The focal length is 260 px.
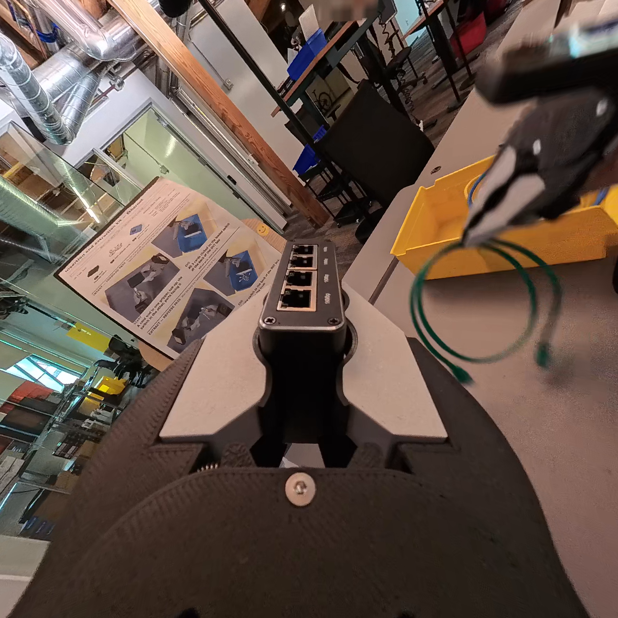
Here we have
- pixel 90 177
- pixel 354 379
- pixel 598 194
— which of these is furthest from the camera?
pixel 90 177

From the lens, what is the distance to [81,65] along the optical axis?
2.448 meters

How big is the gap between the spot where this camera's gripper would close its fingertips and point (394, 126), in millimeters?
1260

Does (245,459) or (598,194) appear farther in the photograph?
(598,194)

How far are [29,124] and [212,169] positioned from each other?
6.239 ft

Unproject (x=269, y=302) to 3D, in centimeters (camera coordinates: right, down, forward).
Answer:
(-1.5, -0.3, 10.0)

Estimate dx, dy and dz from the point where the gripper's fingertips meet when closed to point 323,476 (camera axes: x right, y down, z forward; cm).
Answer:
(0.4, 4.8, -10.1)

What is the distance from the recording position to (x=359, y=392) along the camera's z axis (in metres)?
0.074

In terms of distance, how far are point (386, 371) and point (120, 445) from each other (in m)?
0.072

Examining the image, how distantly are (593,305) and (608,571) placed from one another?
27.5 centimetres

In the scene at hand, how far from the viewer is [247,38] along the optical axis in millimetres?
4464

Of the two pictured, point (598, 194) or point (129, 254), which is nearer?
point (598, 194)

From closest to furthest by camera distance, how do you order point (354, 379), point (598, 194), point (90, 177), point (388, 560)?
point (388, 560)
point (354, 379)
point (598, 194)
point (90, 177)

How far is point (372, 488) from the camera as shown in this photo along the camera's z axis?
0.165 ft

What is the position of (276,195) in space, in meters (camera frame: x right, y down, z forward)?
(-0.610, -2.123, 4.839)

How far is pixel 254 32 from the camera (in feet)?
14.816

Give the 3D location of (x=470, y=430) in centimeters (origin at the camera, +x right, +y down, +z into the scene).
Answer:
(4.0, 3.0, 6.4)

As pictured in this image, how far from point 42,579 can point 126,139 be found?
6521 millimetres

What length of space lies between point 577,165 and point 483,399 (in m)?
0.278

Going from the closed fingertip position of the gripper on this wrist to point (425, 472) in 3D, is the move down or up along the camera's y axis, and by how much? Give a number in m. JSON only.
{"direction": "down", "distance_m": 0.050}

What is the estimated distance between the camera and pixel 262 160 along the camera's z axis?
111.81 inches

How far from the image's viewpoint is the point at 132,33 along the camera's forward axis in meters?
2.338

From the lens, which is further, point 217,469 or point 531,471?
point 531,471

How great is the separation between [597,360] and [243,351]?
410 millimetres

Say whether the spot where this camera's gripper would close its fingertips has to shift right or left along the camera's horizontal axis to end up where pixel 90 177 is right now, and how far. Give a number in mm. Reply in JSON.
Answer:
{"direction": "left", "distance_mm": 3052}

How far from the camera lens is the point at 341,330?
9.0 cm

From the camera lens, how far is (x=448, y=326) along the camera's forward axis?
451 millimetres
